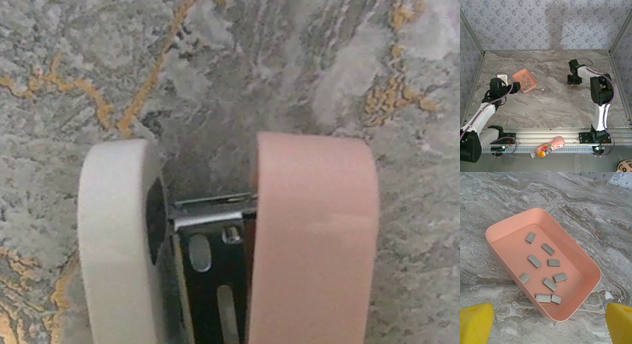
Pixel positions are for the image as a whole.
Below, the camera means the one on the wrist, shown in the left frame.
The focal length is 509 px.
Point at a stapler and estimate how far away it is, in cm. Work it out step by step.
Position in the image: (308, 273)
Endpoints: (91, 319), (364, 319)
Size in the image = 364 - 91 = 273 px
Physical size ≈ 3.5 cm
Depth = focal length × physical size / size in the image = 509 × 3.5 / 273 = 6.5 cm
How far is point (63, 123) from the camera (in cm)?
8.5
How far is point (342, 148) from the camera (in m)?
0.07
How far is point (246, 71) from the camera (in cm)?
8.2
